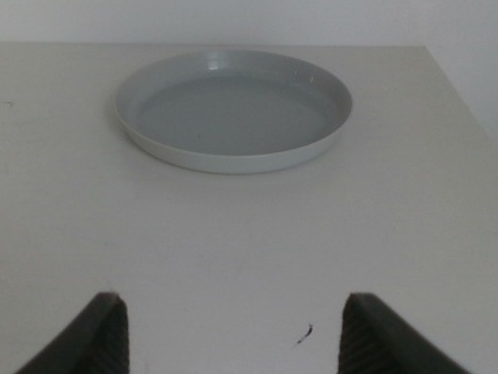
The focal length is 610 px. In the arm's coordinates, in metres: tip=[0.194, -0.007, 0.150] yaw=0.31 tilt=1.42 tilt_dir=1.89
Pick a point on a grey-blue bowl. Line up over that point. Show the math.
Grey-blue bowl: at (233, 109)
Where the gripper would land: below the image
Gap right in the image ≈ 0.014 m
Gap up in the image ≈ 0.386 m
Image right, in the arm's axes = (cos(yaw), sin(yaw)) = (cos(0.31), sin(0.31)) = (0.952, 0.305)
Image up, in the arm's axes = (-sin(yaw), cos(yaw)) = (-0.305, 0.952)
Move = gap right × image right + gap up × image up = 0.014 × (0.952, 0.305) + 0.386 × (-0.305, 0.952) = (-0.104, 0.372) m
Goal = tip + move = (0.194, -0.007) + (-0.104, 0.372) = (0.090, 0.365) m
Distance to move = √((-0.104)² + 0.372²) = 0.386 m
Lined up already (within 0.02 m)? 0.386 ≥ 0.02, so no
